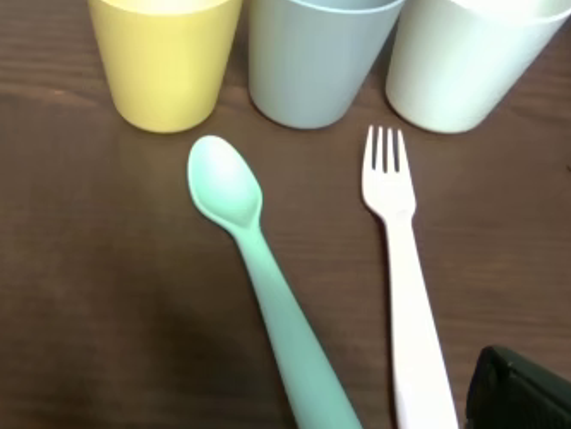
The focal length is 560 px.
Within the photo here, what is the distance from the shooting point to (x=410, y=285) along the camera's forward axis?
25.2 centimetres

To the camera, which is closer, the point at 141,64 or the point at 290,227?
the point at 141,64

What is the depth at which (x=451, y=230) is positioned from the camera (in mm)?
284

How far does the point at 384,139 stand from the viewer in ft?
1.02

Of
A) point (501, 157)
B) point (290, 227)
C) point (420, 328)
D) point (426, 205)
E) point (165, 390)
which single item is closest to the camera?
point (165, 390)

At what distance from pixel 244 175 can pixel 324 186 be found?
0.04 metres

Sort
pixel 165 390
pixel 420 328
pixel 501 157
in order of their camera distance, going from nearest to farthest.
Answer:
pixel 165 390
pixel 420 328
pixel 501 157

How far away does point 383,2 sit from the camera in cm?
28.1

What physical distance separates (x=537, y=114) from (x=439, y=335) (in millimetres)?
170

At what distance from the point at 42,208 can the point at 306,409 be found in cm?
14.6

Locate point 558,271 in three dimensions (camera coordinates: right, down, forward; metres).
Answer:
(0.123, 0.026, 0.281)

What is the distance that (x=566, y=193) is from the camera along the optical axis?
313 millimetres

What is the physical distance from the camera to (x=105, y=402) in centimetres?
20.4

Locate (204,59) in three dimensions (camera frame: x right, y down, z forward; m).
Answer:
(-0.037, -0.071, 0.251)

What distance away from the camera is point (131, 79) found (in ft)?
0.83

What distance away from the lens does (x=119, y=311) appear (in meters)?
0.23

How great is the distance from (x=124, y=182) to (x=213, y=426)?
0.12m

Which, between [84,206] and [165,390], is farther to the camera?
[84,206]

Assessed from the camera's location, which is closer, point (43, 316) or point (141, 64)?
point (43, 316)

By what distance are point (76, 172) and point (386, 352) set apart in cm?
16.4

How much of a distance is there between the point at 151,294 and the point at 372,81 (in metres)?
0.19

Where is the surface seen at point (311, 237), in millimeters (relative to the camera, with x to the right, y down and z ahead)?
(11, 10, 266)

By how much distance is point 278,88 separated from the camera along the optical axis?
284 mm
